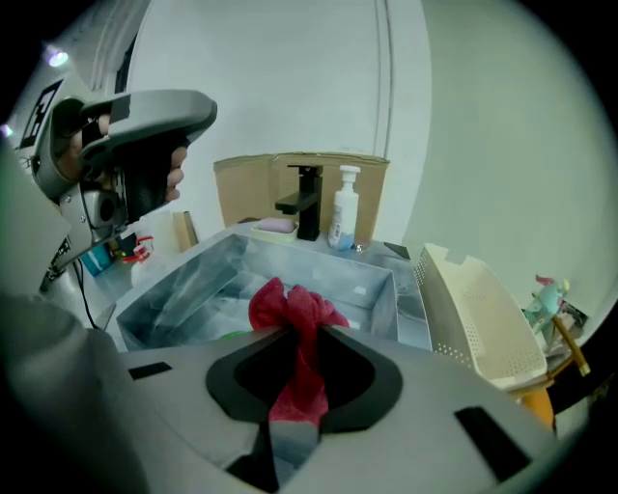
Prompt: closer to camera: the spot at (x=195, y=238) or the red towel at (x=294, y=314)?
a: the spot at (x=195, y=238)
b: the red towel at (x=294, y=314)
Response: b

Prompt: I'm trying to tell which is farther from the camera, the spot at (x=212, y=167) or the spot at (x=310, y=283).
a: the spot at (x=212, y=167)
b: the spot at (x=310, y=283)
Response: a

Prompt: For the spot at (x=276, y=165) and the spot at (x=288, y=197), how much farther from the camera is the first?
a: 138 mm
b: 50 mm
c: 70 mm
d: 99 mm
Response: a

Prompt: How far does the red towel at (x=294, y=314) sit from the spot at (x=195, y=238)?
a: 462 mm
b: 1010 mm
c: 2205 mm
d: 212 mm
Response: b

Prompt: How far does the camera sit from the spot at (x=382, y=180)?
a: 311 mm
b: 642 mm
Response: a

